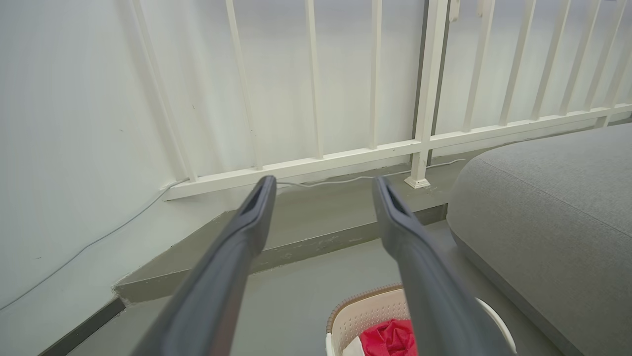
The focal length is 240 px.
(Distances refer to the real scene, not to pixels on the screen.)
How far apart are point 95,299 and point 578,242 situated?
1005 millimetres

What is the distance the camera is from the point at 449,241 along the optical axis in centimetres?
74.4

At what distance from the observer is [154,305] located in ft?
2.059

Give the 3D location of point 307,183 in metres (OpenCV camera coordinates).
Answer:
(-0.031, 0.055, 1.024)

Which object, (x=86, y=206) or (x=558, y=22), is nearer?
(x=86, y=206)

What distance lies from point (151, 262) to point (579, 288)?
95.2 cm

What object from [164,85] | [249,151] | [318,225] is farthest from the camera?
[249,151]

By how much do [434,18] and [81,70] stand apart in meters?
0.899

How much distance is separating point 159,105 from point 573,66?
1.552 m

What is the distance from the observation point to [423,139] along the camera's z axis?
0.856 meters

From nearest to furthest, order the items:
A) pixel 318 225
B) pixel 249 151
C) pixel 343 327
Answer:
pixel 343 327 < pixel 318 225 < pixel 249 151

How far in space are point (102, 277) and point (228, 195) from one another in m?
0.417

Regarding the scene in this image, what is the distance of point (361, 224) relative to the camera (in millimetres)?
754

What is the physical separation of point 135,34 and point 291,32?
1.569ft

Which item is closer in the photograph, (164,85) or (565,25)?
(164,85)

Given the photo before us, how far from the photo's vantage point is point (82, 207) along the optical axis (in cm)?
50.6

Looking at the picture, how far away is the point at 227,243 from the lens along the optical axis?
7.5cm

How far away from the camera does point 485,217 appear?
0.540 m

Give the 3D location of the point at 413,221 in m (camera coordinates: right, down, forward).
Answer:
(0.033, 0.018, 0.082)

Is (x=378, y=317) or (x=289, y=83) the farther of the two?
(x=289, y=83)

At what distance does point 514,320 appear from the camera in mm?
511

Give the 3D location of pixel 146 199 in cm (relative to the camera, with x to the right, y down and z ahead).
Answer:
(-44.8, 7.7, 63.2)

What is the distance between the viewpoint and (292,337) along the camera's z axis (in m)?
0.539
